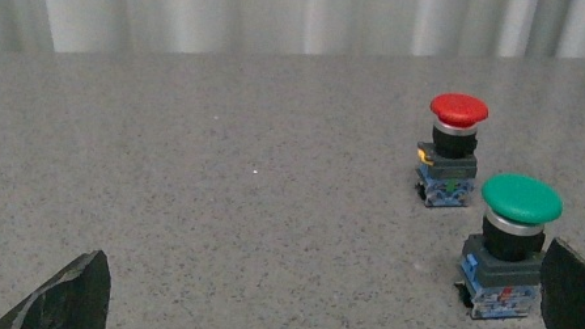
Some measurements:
Along the gripper's pointing direction, how far is the fingertip plane from the green-capped button at column 522, row 198? (in cm) Roughly is fine.
=> Approximately 13 centimetres
Along the gripper's pointing direction, how far is the fingertip plane from the smaller red-capped button at column 461, row 112? (in cm) Roughly is fine.
=> Approximately 23 centimetres
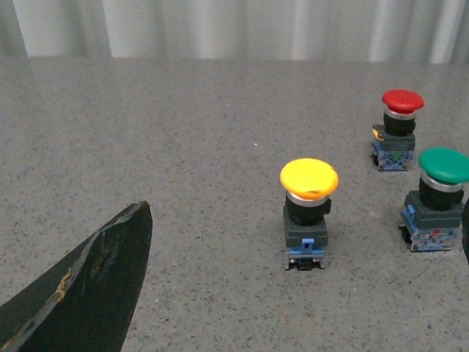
Along the gripper's pointing direction, how far is the fingertip plane from the yellow button at column 310, row 179? (in cm) Roughly is fine.
=> Approximately 12 centimetres
Along the gripper's pointing direction, how far is the fingertip plane from the green button at column 447, row 165? (in cm) Roughly is fine.
=> Approximately 13 centimetres
